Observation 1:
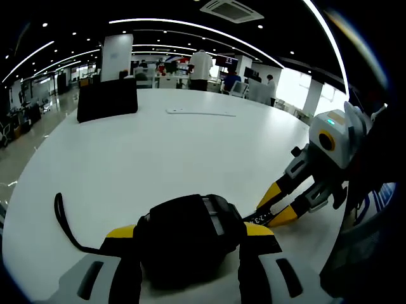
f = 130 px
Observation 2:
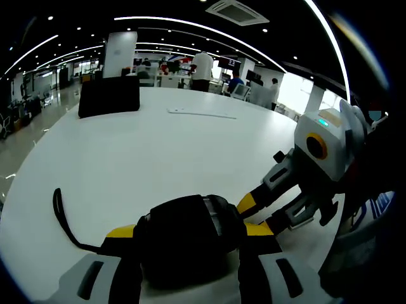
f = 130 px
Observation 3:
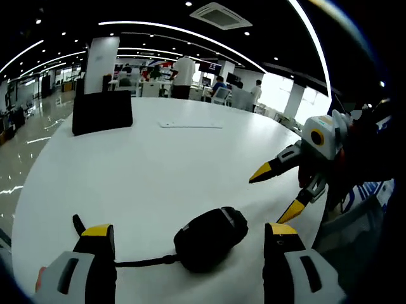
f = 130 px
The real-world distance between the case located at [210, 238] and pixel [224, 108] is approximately 1.22 metres.
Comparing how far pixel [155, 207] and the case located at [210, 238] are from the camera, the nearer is the case located at [210, 238].
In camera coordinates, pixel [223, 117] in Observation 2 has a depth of 0.53 metres.
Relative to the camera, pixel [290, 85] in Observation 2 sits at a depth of 4.15 metres.
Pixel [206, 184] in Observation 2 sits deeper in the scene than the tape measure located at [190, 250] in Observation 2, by 0.15 metres.
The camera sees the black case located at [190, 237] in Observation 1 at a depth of 0.06 metres.
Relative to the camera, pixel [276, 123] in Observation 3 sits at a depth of 1.34 metres.
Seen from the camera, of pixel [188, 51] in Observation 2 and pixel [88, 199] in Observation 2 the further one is pixel [188, 51] in Observation 2.
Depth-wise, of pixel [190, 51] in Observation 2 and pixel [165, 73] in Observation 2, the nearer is pixel [165, 73] in Observation 2.
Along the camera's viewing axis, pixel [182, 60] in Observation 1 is 5.23 metres out.
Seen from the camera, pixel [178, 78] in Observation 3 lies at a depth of 2.69 metres.
